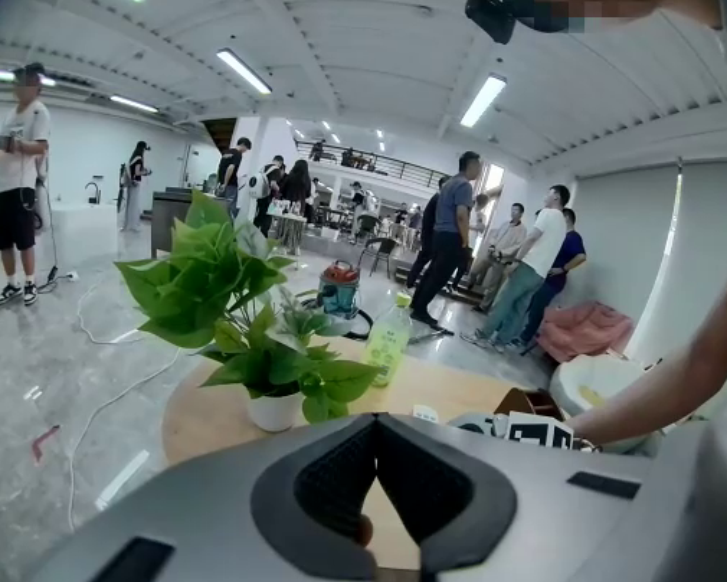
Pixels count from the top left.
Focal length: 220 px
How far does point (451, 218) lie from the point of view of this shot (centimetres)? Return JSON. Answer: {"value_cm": 187.8}
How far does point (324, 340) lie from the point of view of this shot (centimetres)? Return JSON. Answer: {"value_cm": 58.8}
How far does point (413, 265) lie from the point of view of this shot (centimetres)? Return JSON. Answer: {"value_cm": 296.5}
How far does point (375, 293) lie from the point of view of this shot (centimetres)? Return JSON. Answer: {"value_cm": 276.7}
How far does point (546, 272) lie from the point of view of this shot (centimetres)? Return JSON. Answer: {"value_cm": 164.5}
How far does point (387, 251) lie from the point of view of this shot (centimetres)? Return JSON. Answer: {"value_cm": 358.8}
